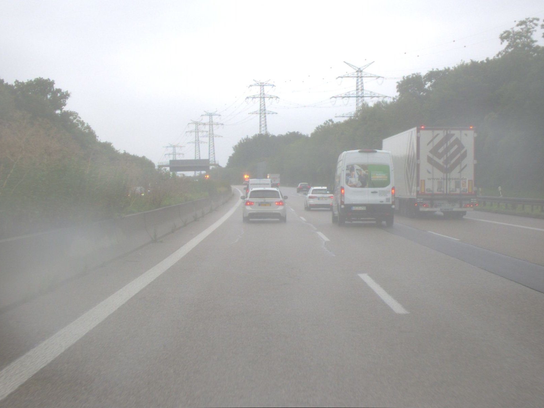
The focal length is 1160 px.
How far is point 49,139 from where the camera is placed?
20.3 metres

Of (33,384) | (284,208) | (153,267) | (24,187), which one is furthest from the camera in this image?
(284,208)

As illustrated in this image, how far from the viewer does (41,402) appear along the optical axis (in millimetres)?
8173

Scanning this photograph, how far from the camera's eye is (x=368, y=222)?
132ft

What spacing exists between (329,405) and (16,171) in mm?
11254

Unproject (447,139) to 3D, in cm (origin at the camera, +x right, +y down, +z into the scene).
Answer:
(738, -267, 4883)

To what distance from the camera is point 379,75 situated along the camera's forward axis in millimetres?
48897

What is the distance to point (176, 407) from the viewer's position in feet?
26.4

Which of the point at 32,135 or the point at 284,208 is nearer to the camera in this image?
the point at 32,135

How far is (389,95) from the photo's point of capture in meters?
49.0

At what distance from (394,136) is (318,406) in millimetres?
41483

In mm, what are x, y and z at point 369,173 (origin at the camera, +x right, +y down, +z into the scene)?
(3349, -1029, 40206)

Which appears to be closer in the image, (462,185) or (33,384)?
(33,384)

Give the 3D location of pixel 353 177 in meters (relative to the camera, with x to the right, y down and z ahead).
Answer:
(2.83, -0.90, 40.19)

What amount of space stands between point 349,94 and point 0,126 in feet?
110

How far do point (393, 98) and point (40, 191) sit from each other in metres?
33.0

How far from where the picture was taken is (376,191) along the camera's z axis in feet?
132

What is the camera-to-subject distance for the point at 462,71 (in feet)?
159

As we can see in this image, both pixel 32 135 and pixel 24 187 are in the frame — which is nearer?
pixel 24 187

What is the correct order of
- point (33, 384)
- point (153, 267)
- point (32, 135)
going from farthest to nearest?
point (153, 267) > point (32, 135) > point (33, 384)

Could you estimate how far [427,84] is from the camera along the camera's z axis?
48.8m

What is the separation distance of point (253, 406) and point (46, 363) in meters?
2.74

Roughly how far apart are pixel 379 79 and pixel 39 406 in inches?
1645
